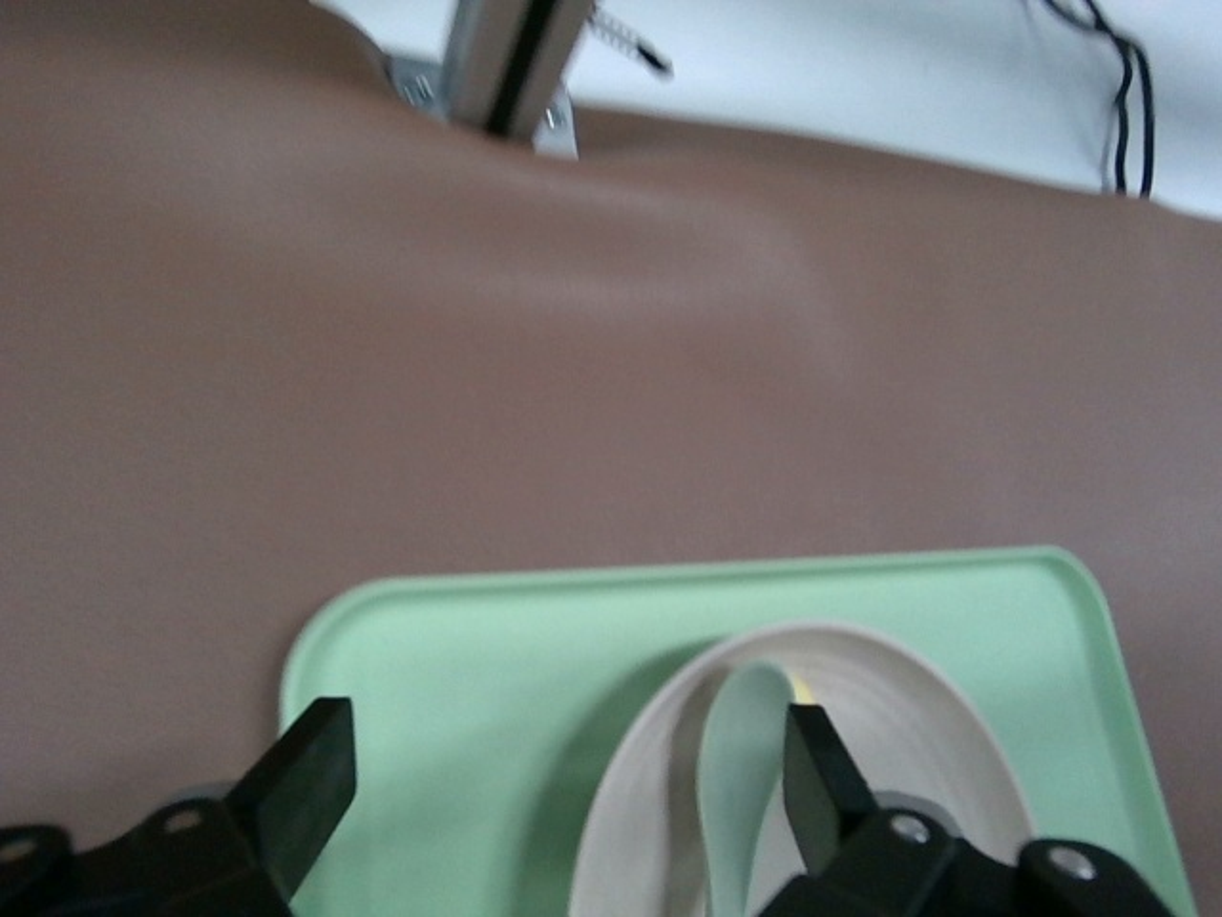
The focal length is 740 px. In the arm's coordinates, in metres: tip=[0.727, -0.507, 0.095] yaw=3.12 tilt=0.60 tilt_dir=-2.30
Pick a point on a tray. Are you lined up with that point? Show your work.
Tray: at (499, 686)
Going straight down, the gripper lands at: (482, 745)
Error right in the image ≈ 0.005 m
Error up in the image ≈ 0.018 m
Image right, in the arm's axes = (cos(yaw), sin(yaw)) = (cos(3.12), sin(3.12)) = (-1.000, 0.022)
Image up, in the arm's axes = (-sin(yaw), cos(yaw)) = (-0.022, -1.000)
Move = error right * image right + error up * image up = 0.005 * (-1.000, 0.022) + 0.018 * (-0.022, -1.000) = (-0.005, -0.018) m
Target = tip + move = (0.727, -0.507) + (-0.005, -0.018) = (0.722, -0.525) m
Distance to move = sqrt((-0.005)^2 + (-0.018)^2) = 0.019 m
Lined up (within 0.02 m)? 0.019 < 0.02, so yes
